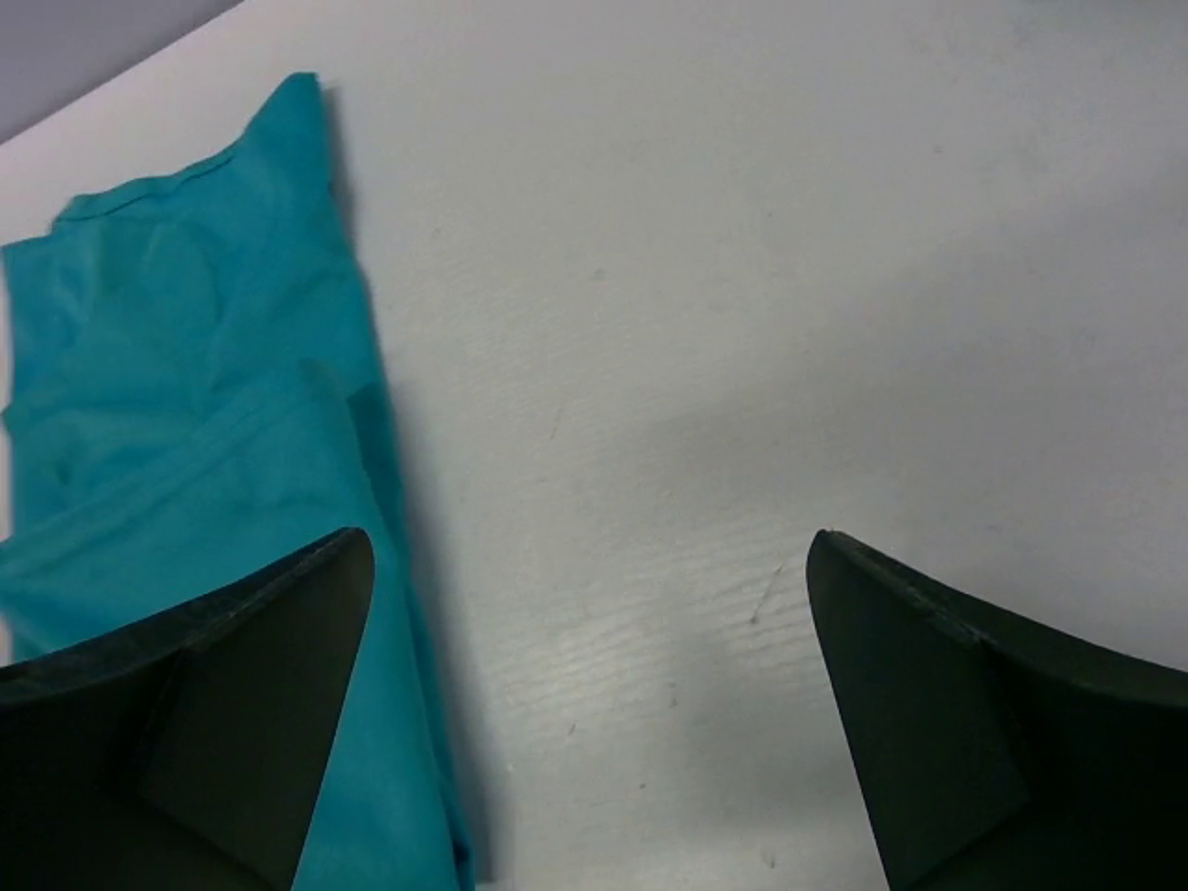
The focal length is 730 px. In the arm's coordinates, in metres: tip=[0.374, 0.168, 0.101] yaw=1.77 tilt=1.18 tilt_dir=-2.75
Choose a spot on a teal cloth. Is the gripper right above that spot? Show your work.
Teal cloth: pixel (145, 496)
Going straight down, the gripper lands at: (708, 578)
Gap right in the image ≈ -0.220 m
Gap up in the image ≈ 0.035 m
Image right, in the arm's axes = (cos(yaw), sin(yaw)) = (cos(1.77), sin(1.77)) = (-0.198, 0.980)
Image up, in the arm's axes = (-sin(yaw), cos(yaw)) = (-0.980, -0.198)
Move = gap right * image right + gap up * image up = -0.220 * (-0.198, 0.980) + 0.035 * (-0.980, -0.198) = (0.009, -0.223) m
New position = tip + move = (0.374, 0.168) + (0.009, -0.223) = (0.383, -0.055) m
Distance to move = sqrt(0.009^2 + (-0.223)^2) = 0.223 m
Lined up (within 0.02 m)? 0.223 >= 0.02, so no
